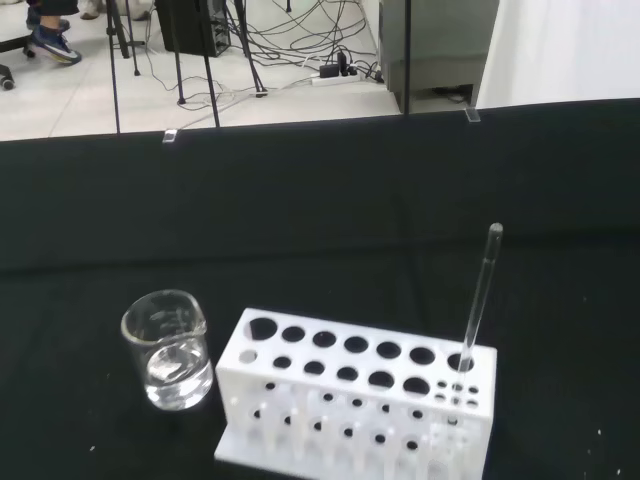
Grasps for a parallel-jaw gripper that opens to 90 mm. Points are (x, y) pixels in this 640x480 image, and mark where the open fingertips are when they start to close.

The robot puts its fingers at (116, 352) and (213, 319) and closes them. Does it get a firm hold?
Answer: Yes

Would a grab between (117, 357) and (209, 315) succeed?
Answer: Yes

